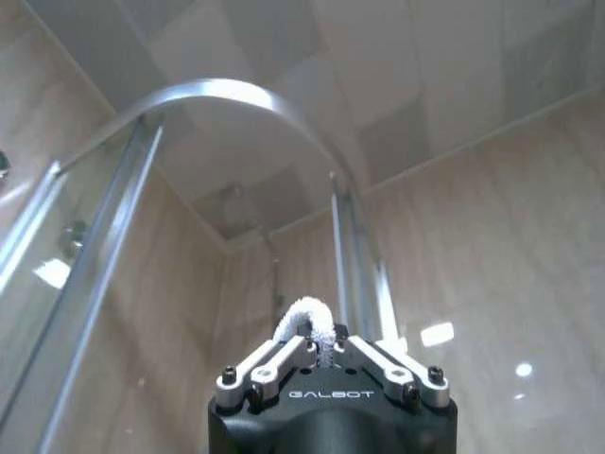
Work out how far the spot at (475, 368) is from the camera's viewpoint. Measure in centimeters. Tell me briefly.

The spot at (475, 368) lies at roughly 95.9 cm from the camera.

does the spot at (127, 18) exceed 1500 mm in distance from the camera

nope

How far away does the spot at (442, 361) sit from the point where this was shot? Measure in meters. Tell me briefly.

The distance from the camera to the spot at (442, 361) is 1.002 m.

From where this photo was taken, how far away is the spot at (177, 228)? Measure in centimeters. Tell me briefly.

The z-distance from the camera to the spot at (177, 228) is 138.8 cm.

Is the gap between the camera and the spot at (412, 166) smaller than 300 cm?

yep

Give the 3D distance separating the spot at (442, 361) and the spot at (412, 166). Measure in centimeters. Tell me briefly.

From the spot at (442, 361) to the spot at (412, 166) it is 65.2 cm.

